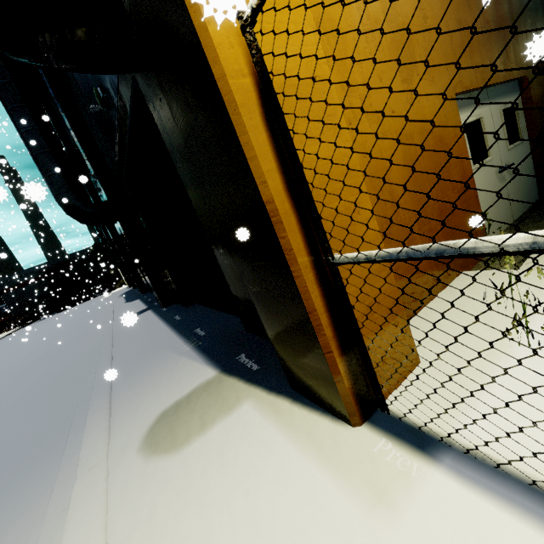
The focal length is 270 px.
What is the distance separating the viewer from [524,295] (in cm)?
272

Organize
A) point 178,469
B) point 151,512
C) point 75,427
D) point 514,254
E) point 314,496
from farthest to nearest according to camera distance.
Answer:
point 75,427
point 178,469
point 151,512
point 314,496
point 514,254

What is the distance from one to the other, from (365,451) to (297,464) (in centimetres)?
53

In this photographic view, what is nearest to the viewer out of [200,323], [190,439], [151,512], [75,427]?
[151,512]

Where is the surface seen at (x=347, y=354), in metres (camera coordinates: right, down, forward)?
(0.59, 0.64, 2.13)

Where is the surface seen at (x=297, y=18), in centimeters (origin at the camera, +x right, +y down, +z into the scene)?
(18, -181, 194)

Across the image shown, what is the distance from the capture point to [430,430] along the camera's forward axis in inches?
76.7

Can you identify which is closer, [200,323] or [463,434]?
[463,434]

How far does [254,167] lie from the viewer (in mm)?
1789

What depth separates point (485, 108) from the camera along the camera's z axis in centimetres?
476

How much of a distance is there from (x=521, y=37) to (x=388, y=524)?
8.13 meters

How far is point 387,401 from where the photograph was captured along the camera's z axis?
7.66 ft

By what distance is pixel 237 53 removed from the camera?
5.60 feet

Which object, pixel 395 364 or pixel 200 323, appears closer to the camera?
pixel 395 364

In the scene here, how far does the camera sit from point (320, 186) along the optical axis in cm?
203

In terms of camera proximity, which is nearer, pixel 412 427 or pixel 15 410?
pixel 412 427

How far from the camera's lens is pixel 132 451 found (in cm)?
304

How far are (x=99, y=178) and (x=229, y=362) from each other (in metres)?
9.25

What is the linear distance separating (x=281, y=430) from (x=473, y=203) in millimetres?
4287

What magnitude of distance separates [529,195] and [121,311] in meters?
16.8

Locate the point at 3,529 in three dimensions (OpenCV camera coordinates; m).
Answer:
(-3.03, 2.90, 3.07)

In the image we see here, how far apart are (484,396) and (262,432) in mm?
1845

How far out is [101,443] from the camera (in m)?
3.37
